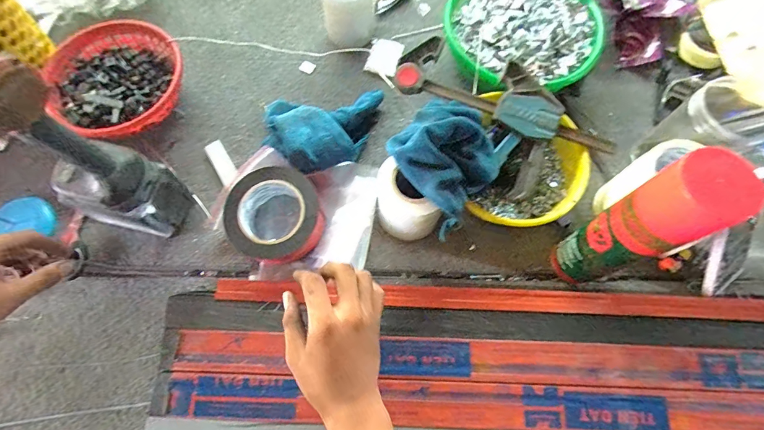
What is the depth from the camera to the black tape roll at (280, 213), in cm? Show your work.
Edges: (222, 213), (324, 213)
True size parallel to the image plane ~ 13.1 cm
Apparent size = 324 - 222 = 102 px
Focal length ~ 380 px
Distance from the camera = focal length * true size / apparent size = 380 * 13.1 / 102 = 48.8 cm
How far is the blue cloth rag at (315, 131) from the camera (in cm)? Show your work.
Edges: (265, 128), (378, 116)
True size parallel to the image plane ~ 16.2 cm
Apparent size = sqrt((378 - 265)**2 + (128 - 116)**2) = 114 px
Distance from the camera = focal length * true size / apparent size = 380 * 16.2 / 114 = 54.0 cm
